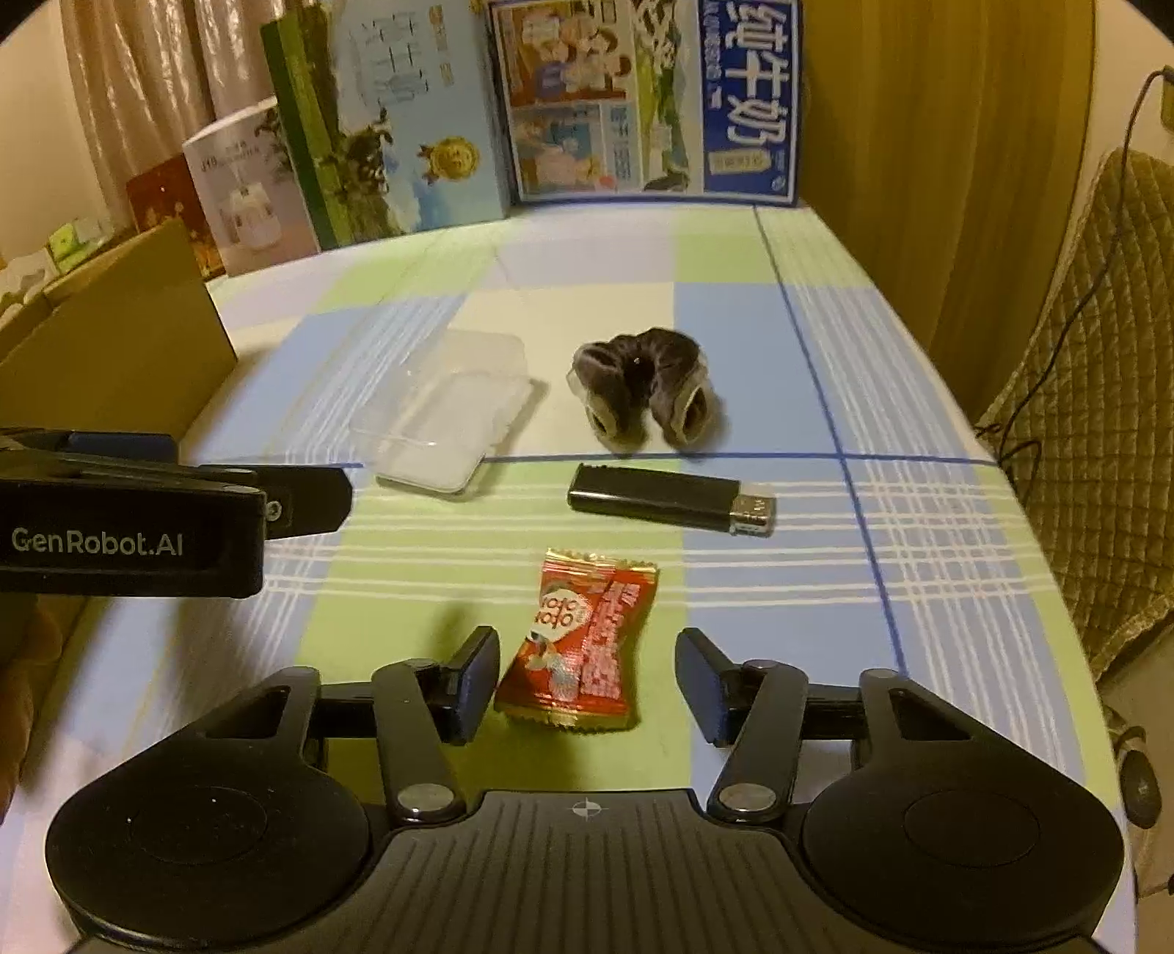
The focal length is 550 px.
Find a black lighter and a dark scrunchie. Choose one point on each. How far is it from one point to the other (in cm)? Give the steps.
Black lighter: at (664, 500), depth ≈ 21.7 cm
Dark scrunchie: at (642, 393), depth ≈ 23.7 cm
Difference across the image ≈ 4.7 cm
Depth difference = 23.7 - 21.7 = 2.0 cm
Straight-line distance = √(difference across the image² + depth difference²) = √(4.7² + 2.0²) = 5.1 cm
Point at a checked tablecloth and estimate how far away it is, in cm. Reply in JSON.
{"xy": [734, 250], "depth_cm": 38.9}
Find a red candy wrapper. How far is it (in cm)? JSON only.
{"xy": [580, 650], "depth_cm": 16.6}
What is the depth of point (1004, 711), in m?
0.14
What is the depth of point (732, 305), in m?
0.33
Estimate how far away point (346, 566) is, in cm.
21.7
